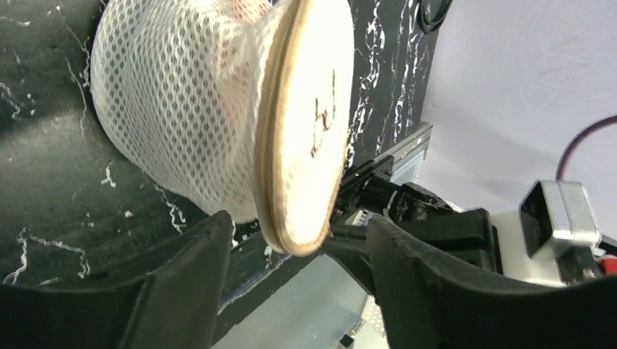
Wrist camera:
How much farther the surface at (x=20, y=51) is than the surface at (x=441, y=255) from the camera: 2.9in.
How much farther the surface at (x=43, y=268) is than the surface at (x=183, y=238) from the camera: 4.1in.
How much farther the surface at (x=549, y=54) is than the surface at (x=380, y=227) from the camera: 16.0in.
